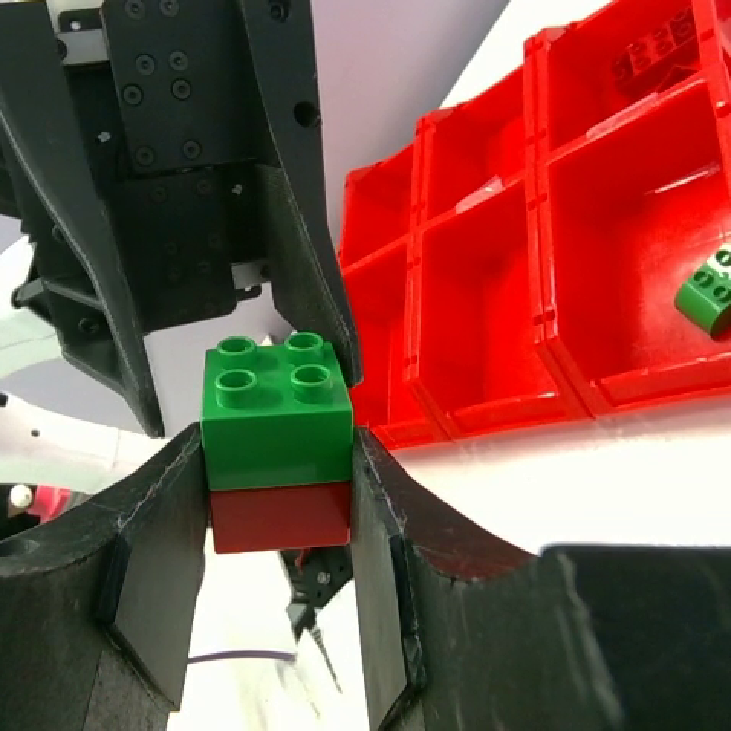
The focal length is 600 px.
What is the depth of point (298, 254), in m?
0.165
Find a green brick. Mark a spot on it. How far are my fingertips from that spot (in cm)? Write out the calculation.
Where the fingertips would meet: pixel (280, 435), depth: about 14.9 cm
Green brick: pixel (276, 401), depth: about 12.8 cm
Ahead = object depth - fingertip depth = 12.8 - 14.9 = -2.1 cm
Right of the fingertips: about 0.0 cm
Down from the fingertips: about -1.0 cm
Distance = sqrt(ahead^2 + right^2 + down^2) = sqrt((-2.1)^2 + 0.0^2 + (-1.0)^2) = 2.3 cm
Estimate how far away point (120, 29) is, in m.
0.169
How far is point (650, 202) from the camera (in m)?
0.427
